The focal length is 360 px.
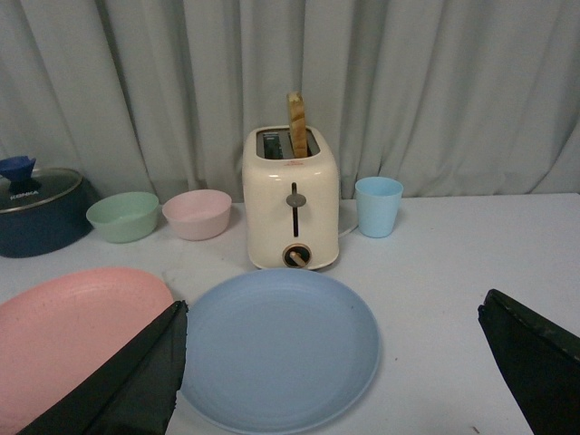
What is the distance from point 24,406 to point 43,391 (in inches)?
0.74

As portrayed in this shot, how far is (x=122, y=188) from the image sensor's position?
706mm

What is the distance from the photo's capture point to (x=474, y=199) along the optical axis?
724 mm

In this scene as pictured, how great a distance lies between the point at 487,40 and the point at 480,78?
5.7 cm

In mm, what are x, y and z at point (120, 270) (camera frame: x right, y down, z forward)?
(-246, 70, 518)

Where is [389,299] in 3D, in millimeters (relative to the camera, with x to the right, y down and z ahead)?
(132, 104, 482)

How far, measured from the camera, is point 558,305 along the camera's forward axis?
18.22 inches

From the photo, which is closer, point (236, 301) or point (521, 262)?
point (236, 301)

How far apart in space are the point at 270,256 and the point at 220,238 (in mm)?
153

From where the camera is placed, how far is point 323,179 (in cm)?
45.9

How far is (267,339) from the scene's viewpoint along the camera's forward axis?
16.77 inches

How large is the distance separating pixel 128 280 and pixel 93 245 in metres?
0.163

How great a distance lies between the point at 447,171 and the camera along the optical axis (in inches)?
27.25

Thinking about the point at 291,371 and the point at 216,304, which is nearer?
the point at 291,371

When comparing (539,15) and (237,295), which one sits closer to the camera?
(237,295)

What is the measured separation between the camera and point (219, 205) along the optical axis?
682mm

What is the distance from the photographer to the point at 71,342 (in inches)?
16.93
